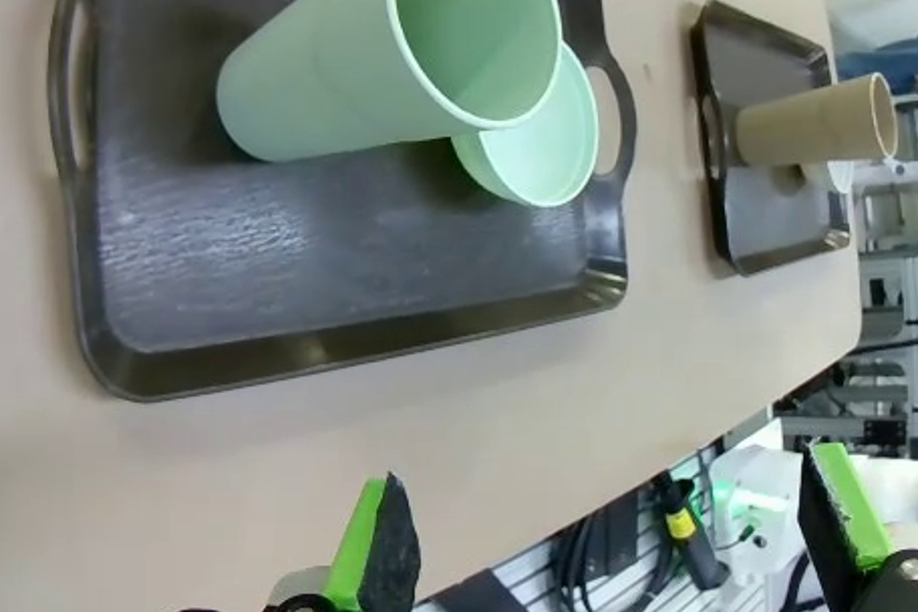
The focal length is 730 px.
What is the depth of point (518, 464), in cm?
48.0
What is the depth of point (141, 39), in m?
0.304
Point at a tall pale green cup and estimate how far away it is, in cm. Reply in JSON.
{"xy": [347, 45], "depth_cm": 24.4}
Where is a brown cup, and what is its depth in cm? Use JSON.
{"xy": [842, 121], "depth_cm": 67.8}
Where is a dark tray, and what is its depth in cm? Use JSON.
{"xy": [230, 270], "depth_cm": 33.4}
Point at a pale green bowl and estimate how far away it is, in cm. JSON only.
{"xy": [538, 162], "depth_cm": 46.4}
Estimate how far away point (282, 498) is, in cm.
34.3
